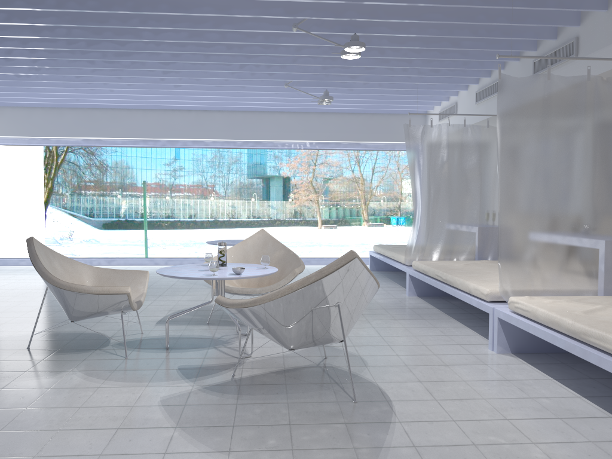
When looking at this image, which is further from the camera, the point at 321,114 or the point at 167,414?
the point at 321,114

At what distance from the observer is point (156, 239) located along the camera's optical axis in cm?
1008

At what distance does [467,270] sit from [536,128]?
1.62m

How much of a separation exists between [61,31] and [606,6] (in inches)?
176

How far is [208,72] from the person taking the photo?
618 centimetres

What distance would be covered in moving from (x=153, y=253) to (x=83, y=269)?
6290 mm

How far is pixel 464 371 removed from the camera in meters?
3.15

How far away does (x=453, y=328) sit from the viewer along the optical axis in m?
4.25

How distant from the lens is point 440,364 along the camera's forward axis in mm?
3272

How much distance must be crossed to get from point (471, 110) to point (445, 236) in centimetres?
188

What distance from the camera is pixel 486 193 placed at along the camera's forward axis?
580cm

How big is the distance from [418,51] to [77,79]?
4048 millimetres

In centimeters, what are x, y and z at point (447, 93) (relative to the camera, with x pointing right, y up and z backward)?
(190, 182, -711)

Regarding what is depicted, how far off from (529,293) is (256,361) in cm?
186

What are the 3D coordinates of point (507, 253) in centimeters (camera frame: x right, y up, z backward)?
(136, -16, -357)

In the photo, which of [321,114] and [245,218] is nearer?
[321,114]

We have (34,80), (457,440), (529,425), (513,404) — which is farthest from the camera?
(34,80)

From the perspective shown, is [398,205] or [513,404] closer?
[513,404]

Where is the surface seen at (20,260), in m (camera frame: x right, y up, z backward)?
(-4.49, -0.49, -8.33)

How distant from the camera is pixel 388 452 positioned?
2104 mm

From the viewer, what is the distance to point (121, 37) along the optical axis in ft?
15.6

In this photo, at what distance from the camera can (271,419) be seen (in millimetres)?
2426

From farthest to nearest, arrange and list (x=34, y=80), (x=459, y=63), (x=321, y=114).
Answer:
(x=321, y=114), (x=34, y=80), (x=459, y=63)
